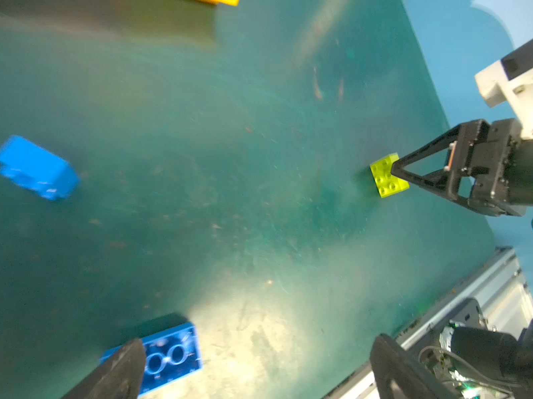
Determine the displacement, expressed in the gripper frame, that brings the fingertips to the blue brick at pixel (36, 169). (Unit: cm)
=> That's 14.1 centimetres left, 4.8 centimetres up and 8.3 centimetres forward.
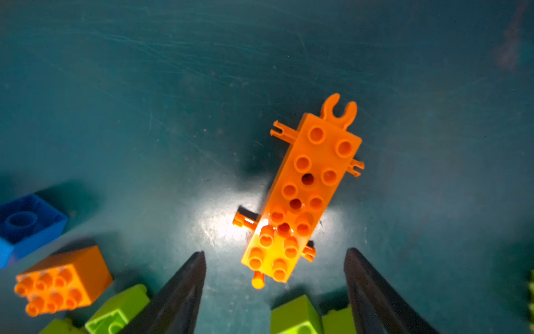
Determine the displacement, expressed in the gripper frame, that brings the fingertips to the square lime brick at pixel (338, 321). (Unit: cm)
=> That's 5.0 centimetres right, 6.9 centimetres down and 0.6 centimetres forward.
